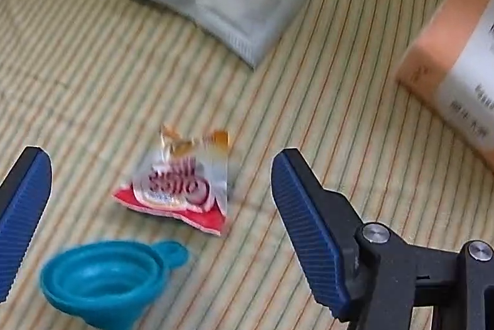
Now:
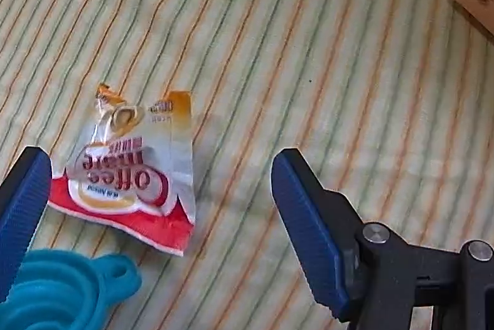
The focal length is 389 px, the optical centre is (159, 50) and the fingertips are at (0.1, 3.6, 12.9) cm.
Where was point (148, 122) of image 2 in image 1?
[201, 148]
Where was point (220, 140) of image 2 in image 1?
[241, 164]
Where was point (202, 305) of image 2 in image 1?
[229, 273]
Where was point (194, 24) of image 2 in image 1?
[225, 89]
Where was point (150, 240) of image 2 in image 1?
[197, 224]
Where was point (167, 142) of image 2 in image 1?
[211, 163]
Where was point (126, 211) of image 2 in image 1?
[178, 208]
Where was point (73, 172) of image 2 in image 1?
[139, 183]
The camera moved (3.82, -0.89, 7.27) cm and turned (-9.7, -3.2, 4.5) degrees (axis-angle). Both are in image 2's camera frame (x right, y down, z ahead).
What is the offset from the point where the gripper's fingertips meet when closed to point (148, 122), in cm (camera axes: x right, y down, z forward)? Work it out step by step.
In image 1: (201, 148)
Lens distortion: small
Without the rotation = (201, 148) rotated by (9.7, 3.2, -4.5) degrees = (227, 76)
Disparity in x = 227 - 148 = 79 px
Pixels from centre = 227 - 159 = 68 px
Depth = (focal length * move right - pixels from centre * move ahead) / disparity = (389 * 3.82 - 68 * 7.27) / 79 = (1485.98 - 494.36) / 79 = 991.62 / 79 = 12.6 cm
Right of the camera = (x - centre x) * depth / focal length = (148 - 159) * 12.6 / 389 = -0.4 cm
Down from the camera = (y - centre y) * depth / focal length = (122 - 50) * 12.6 / 389 = 2.3 cm
Offset = (right, down, depth) - fingertips = (-0.4, 2.3, 12.6) - (0.1, 3.6, 12.9) = (-0.5, -1.3, -0.3) cm
Would the fingertips close on that exact spot? maybe
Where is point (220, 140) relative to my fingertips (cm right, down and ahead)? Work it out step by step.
In image 1: (241, 164)
Lens distortion: too large to triangulate
Estimated depth ≈ 13.7 cm
Right of the camera = (x - centre x) * depth / focal length = (220 - 159) * 13.7 / 389 = 2.1 cm
Down from the camera = (y - centre y) * depth / focal length = (140 - 50) * 13.7 / 389 = 3.2 cm
Offset = (right, down, depth) - fingertips = (2.1, 3.2, 13.7) - (0.1, 3.6, 12.9) = (2.0, -0.4, 0.8) cm
Would the fingertips close on that exact spot? maybe
